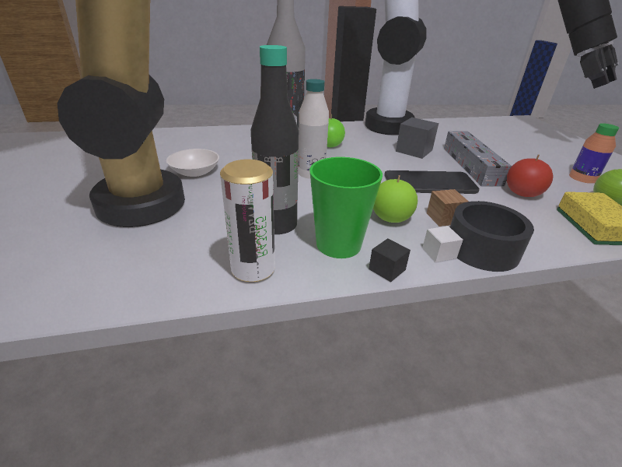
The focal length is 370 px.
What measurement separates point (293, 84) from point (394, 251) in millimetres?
432

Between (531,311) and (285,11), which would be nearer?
(285,11)

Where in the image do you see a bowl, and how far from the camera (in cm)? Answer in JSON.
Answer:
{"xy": [193, 161], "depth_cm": 68.3}

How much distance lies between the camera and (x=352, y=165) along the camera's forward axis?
0.470 m

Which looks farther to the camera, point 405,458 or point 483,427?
point 483,427

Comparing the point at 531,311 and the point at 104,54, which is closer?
the point at 104,54

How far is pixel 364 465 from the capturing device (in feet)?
2.764

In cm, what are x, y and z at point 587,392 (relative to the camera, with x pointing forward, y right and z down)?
(101.8, 77.0, 44.3)

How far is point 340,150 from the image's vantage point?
774 millimetres

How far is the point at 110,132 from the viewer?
443mm

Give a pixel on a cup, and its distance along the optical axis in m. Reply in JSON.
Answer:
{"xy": [343, 204], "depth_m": 0.413}

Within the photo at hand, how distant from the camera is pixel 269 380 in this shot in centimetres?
101.4

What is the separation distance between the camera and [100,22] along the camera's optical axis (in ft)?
1.286

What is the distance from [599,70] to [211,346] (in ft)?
3.714

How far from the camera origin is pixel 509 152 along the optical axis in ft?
2.620

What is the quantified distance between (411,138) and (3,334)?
0.702m

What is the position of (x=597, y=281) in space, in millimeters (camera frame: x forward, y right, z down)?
(1415, 1109, 185)

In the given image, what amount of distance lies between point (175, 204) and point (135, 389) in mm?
692

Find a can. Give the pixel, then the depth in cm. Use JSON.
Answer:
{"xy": [249, 218], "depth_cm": 37.3}

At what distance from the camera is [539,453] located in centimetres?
87.9
